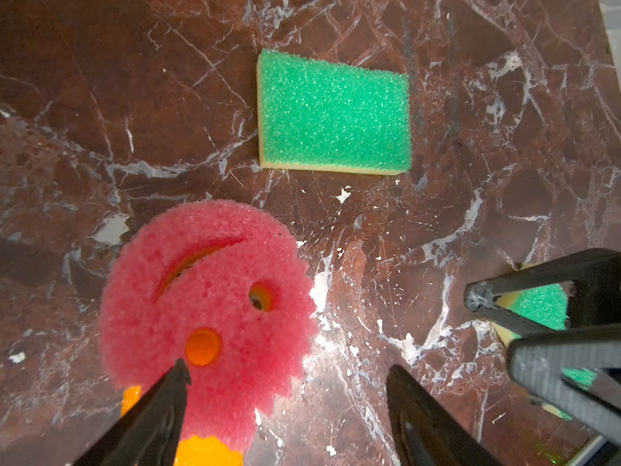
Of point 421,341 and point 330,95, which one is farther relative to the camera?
point 421,341

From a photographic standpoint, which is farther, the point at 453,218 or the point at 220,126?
the point at 453,218

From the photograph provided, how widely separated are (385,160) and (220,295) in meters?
0.14

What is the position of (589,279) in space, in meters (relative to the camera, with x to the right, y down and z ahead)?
(0.159, 0.025, 0.167)

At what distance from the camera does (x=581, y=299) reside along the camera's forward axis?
0.17 m

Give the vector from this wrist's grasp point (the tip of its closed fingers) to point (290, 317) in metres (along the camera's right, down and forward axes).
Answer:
(-0.001, -0.010, 0.036)

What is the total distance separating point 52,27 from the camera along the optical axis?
0.451ft

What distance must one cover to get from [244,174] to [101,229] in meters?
0.09

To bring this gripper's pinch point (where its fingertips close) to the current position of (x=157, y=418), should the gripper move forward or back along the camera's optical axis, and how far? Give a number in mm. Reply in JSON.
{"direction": "back", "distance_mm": 24}

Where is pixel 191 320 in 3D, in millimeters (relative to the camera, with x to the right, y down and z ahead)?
(-53, 36, 111)

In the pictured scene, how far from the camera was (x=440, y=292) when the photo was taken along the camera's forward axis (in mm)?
238

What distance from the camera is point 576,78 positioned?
0.33 meters

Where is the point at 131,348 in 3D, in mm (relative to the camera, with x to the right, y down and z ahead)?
(-73, 44, 100)

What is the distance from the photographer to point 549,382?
0.351ft

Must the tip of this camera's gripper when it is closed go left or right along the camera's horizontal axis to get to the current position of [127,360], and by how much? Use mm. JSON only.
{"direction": "left", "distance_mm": 64}

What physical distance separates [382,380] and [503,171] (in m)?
0.22

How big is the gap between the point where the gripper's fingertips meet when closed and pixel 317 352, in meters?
0.10

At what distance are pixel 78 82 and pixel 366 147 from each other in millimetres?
186

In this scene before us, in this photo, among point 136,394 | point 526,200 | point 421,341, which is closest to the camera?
point 136,394

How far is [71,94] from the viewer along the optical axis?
14.0 centimetres

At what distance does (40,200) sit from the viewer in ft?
0.43

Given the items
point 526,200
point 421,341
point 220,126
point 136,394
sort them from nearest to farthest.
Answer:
point 136,394, point 220,126, point 421,341, point 526,200

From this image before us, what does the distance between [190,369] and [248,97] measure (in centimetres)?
16.2

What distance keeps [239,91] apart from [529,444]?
392mm

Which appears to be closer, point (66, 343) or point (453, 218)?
point (66, 343)

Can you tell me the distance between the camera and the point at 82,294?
138mm

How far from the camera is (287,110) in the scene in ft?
0.56
